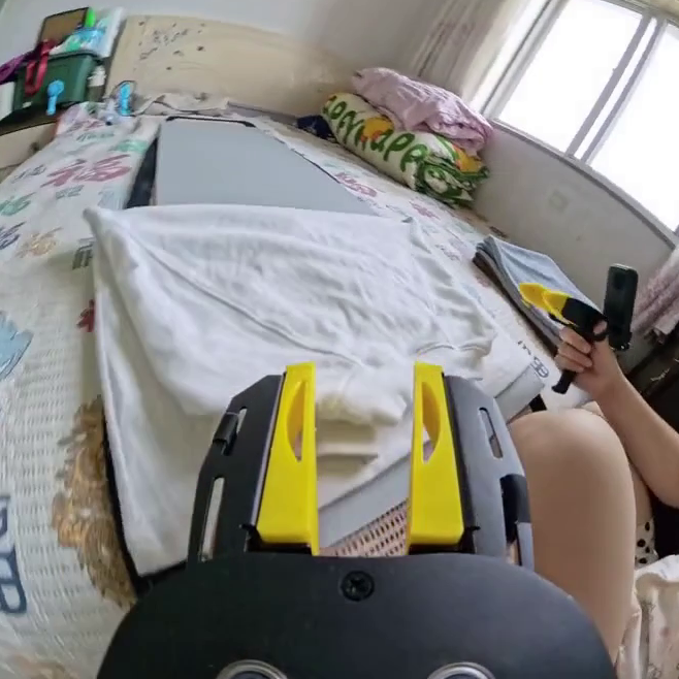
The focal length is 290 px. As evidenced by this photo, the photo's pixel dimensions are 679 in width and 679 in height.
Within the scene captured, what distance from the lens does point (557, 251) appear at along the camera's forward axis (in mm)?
1737

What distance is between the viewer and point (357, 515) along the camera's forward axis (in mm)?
257

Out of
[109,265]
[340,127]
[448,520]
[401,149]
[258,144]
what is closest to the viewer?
[448,520]

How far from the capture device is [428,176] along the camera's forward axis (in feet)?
6.167

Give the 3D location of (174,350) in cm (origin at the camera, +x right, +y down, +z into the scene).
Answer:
(-20.2, 1.1, 32.6)

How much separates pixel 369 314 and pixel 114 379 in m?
0.374

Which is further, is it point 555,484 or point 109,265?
point 109,265

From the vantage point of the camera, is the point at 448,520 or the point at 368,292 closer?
the point at 448,520

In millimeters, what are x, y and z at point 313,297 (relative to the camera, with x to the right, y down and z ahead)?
(-42, -66, 460)

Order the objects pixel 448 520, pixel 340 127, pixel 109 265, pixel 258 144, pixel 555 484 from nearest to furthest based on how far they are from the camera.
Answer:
pixel 448 520 → pixel 555 484 → pixel 109 265 → pixel 258 144 → pixel 340 127

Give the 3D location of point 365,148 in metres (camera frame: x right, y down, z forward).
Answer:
(0.178, -1.495, 1.995)

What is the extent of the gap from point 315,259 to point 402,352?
24.8 centimetres

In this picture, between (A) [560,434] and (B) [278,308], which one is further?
(B) [278,308]

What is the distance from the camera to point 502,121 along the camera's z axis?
84.95 inches

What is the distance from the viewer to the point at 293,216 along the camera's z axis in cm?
61.1

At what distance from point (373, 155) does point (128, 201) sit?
189.2 centimetres

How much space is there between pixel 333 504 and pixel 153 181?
901 mm

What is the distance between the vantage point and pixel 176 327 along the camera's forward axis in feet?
1.152

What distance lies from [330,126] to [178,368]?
2.847 meters

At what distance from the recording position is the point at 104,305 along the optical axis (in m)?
0.338

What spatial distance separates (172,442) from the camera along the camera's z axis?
0.830 feet

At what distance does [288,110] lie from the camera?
2.472m

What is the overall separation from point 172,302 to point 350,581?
422 millimetres
